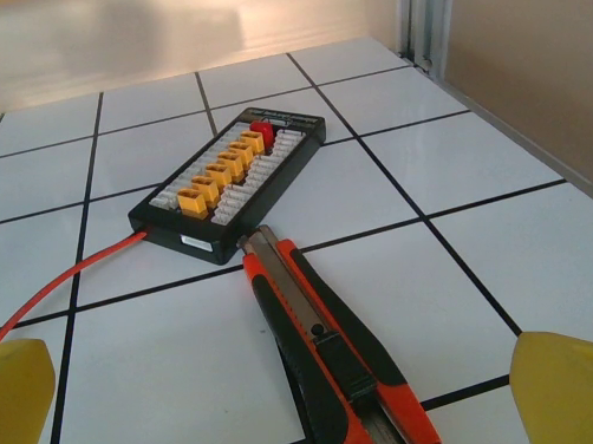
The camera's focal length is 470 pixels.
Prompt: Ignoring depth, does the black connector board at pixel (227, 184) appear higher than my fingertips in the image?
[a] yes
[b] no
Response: a

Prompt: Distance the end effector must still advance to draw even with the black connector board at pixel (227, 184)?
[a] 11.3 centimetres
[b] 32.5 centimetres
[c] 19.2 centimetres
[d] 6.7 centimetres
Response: c

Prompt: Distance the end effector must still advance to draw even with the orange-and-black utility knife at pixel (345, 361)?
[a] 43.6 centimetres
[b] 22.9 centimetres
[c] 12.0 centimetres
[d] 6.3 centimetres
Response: d

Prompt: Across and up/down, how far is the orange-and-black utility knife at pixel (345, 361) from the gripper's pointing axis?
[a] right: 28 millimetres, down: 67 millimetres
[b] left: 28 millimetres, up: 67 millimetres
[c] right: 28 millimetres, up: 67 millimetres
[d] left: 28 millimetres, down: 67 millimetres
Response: a

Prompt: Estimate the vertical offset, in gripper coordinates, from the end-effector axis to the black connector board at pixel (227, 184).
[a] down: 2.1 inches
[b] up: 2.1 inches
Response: a

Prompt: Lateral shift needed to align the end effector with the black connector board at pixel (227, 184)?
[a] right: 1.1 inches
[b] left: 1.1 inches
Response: b

